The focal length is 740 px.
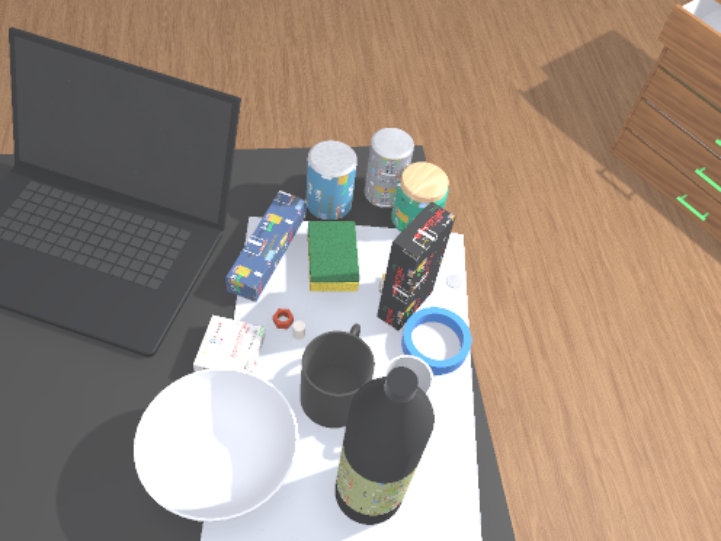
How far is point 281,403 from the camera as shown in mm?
930

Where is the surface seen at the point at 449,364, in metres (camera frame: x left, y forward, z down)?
(-0.125, 1.022, 0.131)

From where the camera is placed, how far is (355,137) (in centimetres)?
239.7

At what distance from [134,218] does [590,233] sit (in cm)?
154.4

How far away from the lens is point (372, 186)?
117.4 centimetres

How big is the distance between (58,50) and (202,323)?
433 millimetres

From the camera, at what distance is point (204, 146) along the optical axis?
107.2cm

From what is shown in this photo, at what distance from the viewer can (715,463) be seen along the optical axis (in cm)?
185.4

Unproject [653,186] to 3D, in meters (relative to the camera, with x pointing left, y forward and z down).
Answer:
(-0.967, 2.395, -0.276)

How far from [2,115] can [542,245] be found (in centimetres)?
169.7

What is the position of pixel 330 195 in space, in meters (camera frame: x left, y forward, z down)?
(0.045, 1.127, -0.114)

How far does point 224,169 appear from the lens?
1.083 meters

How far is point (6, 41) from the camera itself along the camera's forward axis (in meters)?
2.498

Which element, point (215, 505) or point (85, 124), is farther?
point (85, 124)

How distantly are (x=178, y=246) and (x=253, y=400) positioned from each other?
0.287 meters

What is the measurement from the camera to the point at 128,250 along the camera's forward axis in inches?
43.22

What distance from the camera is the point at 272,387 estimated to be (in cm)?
92.9

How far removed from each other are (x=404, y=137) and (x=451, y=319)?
0.290 metres

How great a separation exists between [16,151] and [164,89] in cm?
29.0
